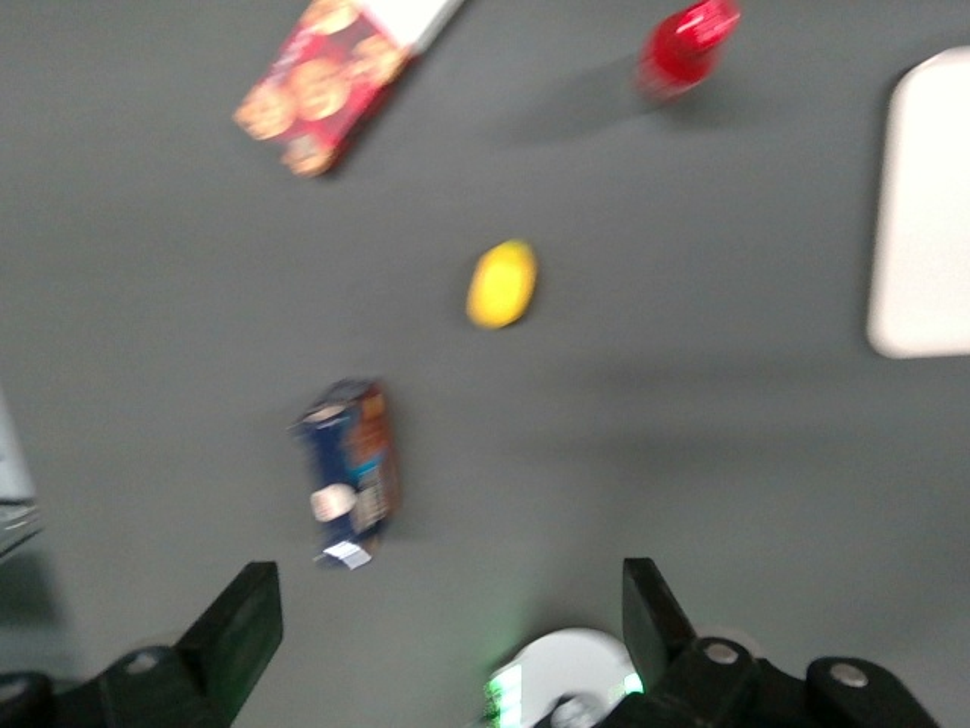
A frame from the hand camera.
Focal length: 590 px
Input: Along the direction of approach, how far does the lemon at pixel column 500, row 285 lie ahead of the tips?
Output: Approx. 40.1 cm.
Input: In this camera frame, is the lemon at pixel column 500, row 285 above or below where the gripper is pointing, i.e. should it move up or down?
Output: Up.
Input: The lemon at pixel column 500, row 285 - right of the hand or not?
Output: Yes.
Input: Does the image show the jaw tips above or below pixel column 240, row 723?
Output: Above.
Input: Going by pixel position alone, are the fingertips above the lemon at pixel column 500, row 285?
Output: No.
